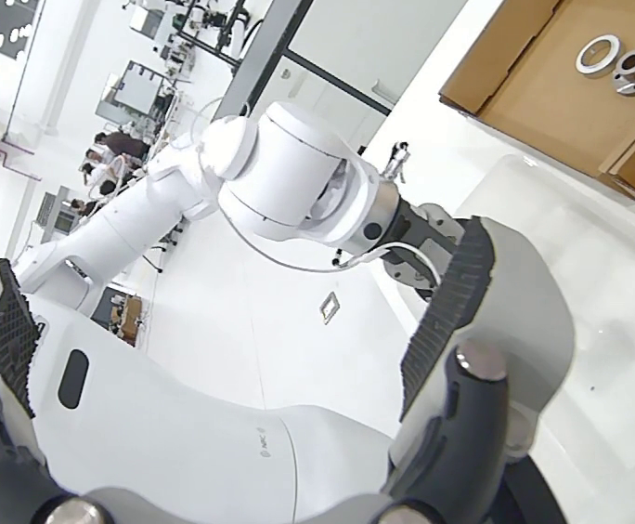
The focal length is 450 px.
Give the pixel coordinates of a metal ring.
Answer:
(598,55)

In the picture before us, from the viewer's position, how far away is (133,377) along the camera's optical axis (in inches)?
18.02

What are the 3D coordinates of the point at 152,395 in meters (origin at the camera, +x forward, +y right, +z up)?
(0.461, -0.181, -0.145)

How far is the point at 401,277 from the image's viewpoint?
42.4 centimetres

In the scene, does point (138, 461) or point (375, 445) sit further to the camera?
point (375, 445)

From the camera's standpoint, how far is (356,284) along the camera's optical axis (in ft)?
8.24

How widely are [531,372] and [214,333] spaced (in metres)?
4.09

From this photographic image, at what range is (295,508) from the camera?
0.47 m

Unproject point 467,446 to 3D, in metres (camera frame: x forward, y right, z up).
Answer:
(0.070, 0.021, -0.027)

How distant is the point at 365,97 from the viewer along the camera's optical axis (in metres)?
1.07

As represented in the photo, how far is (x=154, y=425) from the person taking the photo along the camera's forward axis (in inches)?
17.18

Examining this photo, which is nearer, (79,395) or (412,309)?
(79,395)

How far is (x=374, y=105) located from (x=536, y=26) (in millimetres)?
480

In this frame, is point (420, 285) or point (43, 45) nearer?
point (420, 285)

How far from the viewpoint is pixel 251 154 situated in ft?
1.13

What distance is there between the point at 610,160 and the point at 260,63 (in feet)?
2.61

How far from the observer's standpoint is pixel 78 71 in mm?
5062

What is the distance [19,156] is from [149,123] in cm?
259.0
